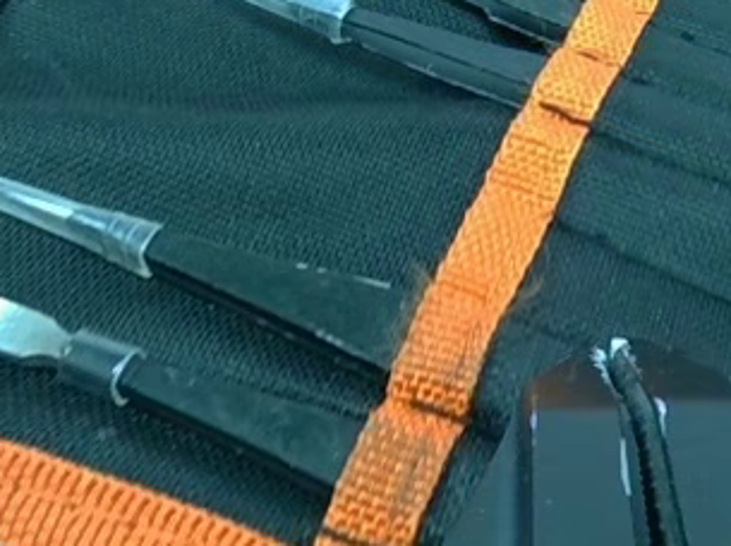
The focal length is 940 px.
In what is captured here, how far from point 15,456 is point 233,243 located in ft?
0.12

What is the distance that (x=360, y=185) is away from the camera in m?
0.12

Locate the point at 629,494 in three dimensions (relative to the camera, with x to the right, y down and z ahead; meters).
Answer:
(0.019, 0.016, 0.065)

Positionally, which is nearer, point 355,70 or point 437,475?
point 437,475

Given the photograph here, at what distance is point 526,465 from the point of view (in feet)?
0.24

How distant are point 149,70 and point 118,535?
0.226ft

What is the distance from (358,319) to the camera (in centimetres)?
10.6

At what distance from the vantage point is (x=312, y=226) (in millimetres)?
123

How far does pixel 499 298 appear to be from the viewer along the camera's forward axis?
0.350 feet

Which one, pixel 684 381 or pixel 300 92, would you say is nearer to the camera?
pixel 684 381

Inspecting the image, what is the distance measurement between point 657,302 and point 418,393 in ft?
0.12

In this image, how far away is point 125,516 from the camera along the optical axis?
0.10m

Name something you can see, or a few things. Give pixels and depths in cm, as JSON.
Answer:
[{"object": "orange edging", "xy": [87, 508], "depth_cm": 9.7}, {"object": "orange strip", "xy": [545, 135], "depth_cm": 11.9}]

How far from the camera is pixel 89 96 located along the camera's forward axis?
5.41 inches

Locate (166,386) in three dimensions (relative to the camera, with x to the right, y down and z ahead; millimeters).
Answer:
(-21, 12, 107)

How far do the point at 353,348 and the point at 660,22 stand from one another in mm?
71

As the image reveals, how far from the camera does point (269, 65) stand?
0.14m
